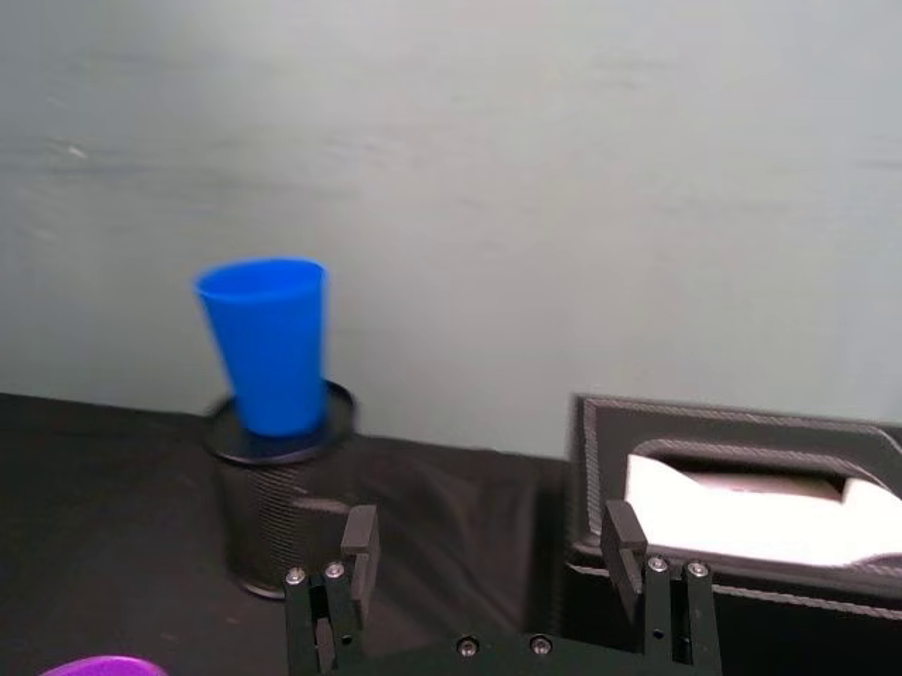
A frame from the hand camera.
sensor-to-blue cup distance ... 250 mm.
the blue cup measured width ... 49 mm.
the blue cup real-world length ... 94 mm.
